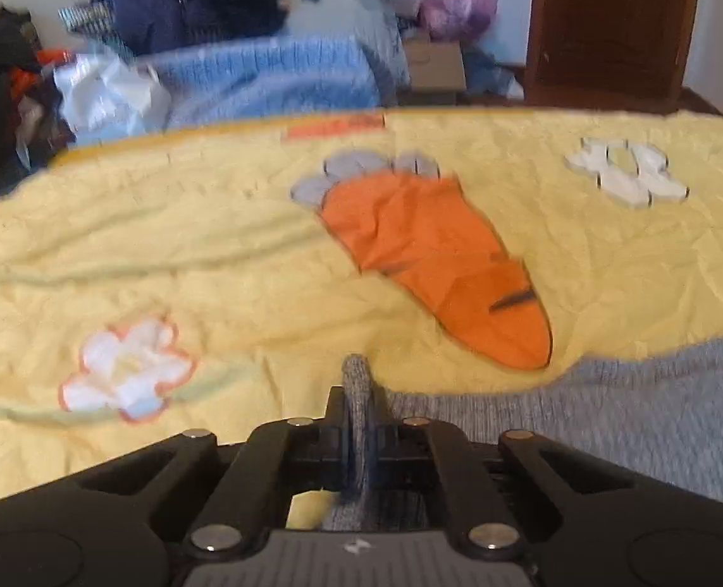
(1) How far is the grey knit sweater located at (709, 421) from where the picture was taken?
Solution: 14.3cm
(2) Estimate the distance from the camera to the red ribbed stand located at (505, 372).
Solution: I can't answer that: there isn't a red ribbed stand in the photo.
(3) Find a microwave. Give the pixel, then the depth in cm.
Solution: I can't tell, because I don't see any microwave.
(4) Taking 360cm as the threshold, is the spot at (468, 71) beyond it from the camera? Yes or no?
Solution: No
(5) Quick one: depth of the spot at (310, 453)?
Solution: 9.7cm
